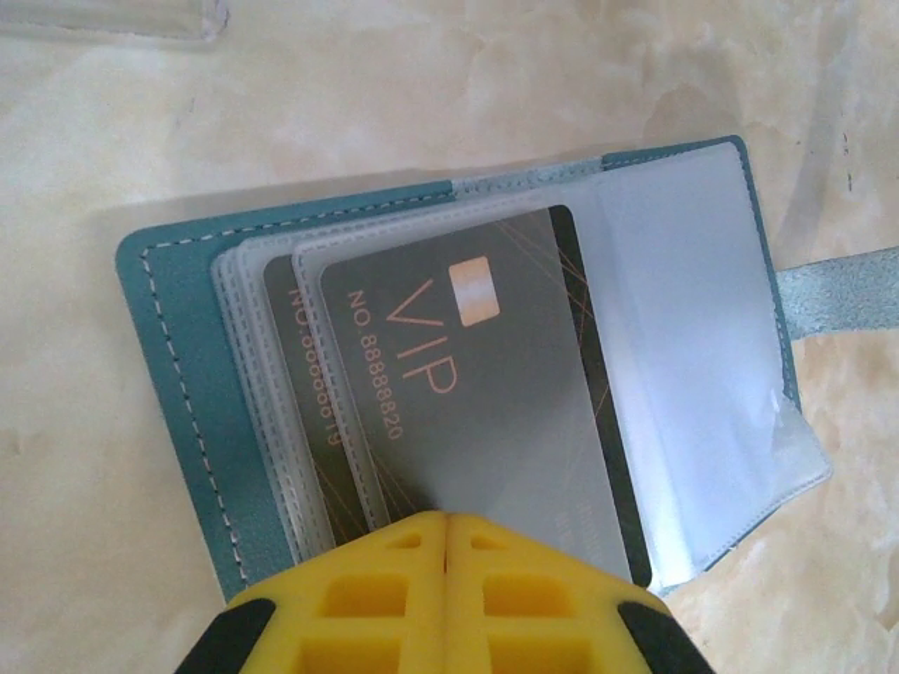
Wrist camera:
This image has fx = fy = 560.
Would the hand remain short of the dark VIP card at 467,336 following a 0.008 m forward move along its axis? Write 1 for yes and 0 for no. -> 1
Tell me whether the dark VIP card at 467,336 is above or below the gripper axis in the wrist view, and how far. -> up 0.030 m
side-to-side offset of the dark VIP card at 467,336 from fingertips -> right 0.004 m
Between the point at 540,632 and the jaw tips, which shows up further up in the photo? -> the jaw tips
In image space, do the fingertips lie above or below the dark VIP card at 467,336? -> below
